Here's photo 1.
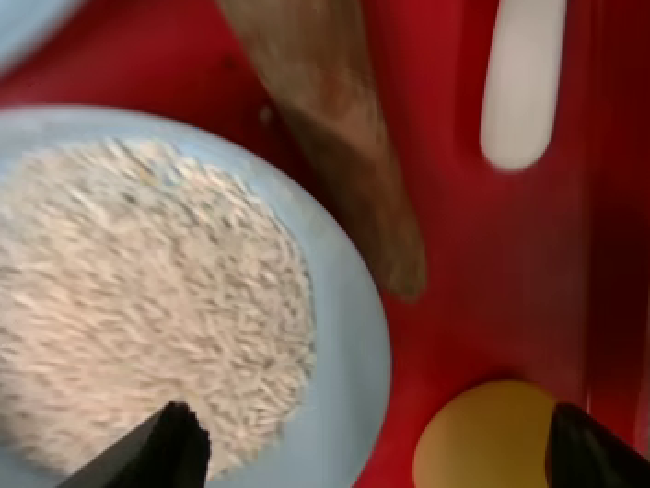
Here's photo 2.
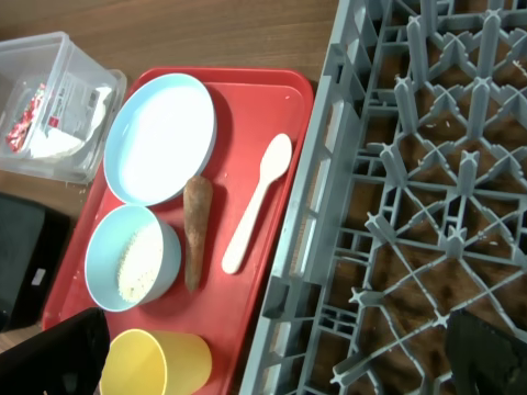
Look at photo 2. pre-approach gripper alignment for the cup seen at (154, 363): 5in left, 9in down
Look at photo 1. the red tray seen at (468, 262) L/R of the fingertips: right
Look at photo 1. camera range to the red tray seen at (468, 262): 7in
